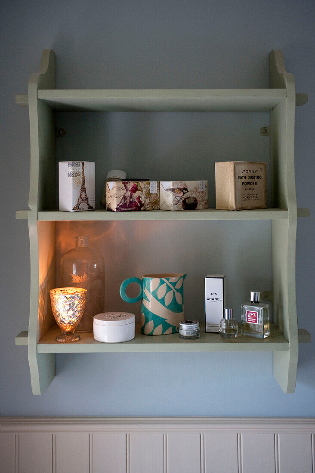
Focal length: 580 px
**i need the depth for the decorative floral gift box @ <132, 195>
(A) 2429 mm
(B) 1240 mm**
(B) 1240 mm

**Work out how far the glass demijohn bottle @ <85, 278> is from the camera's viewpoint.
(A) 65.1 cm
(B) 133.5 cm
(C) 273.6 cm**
(B) 133.5 cm

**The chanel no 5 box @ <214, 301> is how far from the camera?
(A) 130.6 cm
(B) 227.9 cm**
(A) 130.6 cm

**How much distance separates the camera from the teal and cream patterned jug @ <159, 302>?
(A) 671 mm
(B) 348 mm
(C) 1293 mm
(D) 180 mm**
(C) 1293 mm

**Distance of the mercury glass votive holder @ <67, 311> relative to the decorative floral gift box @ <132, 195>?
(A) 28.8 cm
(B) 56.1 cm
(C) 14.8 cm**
(A) 28.8 cm

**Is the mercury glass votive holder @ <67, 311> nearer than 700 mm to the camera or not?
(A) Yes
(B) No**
(B) No

